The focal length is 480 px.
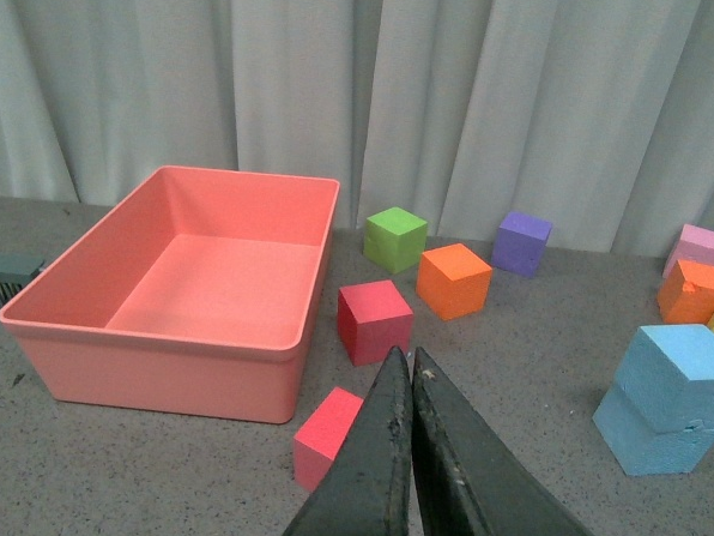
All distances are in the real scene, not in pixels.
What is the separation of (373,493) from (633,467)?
1.389 ft

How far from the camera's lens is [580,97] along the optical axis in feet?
1.986

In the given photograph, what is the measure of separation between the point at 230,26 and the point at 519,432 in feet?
1.913

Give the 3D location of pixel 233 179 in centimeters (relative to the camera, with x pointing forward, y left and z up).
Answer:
(63.4, 16.4, 11.7)

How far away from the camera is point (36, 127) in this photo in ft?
2.271

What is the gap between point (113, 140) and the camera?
2.335 ft

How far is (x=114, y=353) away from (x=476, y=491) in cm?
37.3

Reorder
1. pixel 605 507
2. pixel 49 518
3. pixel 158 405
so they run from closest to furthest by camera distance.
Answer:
pixel 49 518, pixel 605 507, pixel 158 405

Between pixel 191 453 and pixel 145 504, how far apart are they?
4.9 cm

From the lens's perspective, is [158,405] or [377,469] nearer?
[377,469]

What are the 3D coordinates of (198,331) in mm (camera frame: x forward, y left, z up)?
(513, 171, -69)

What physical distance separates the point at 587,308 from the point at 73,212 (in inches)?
29.72

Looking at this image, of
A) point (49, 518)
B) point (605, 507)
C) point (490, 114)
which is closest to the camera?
point (49, 518)

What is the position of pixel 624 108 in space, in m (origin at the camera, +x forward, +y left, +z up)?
(0.598, -0.335, 0.199)

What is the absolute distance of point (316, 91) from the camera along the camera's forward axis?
632 mm

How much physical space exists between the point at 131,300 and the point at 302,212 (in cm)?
24.2

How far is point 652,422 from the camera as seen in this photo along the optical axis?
367mm

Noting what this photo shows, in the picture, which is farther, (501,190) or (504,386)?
(501,190)

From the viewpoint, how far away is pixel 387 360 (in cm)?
9.2

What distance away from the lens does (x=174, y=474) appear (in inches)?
14.65

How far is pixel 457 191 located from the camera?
0.679 m

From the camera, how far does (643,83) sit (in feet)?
1.906

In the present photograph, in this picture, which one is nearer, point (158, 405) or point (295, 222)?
point (158, 405)
